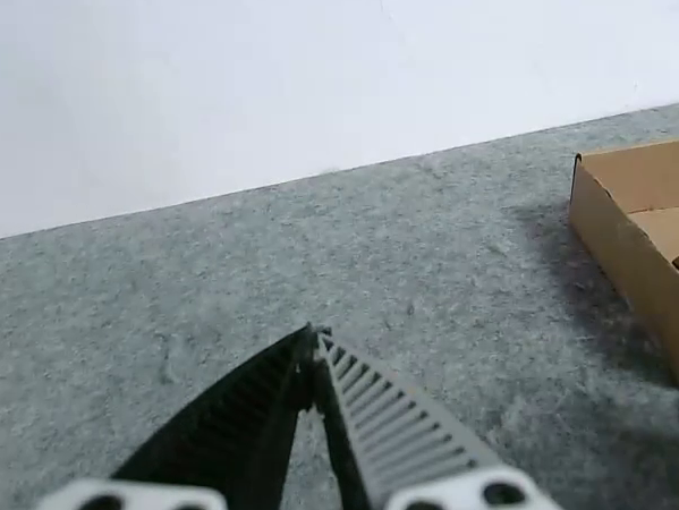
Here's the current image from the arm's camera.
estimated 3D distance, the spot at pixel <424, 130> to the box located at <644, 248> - 9.6 inches
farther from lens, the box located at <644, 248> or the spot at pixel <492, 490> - the box located at <644, 248>
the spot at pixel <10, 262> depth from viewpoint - 16.6 inches
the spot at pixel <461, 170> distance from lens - 16.8 inches
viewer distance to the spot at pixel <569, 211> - 13.4 inches
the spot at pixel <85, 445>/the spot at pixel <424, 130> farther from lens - the spot at pixel <424, 130>
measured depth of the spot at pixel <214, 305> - 13.1 inches
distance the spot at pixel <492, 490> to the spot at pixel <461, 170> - 14.7 inches
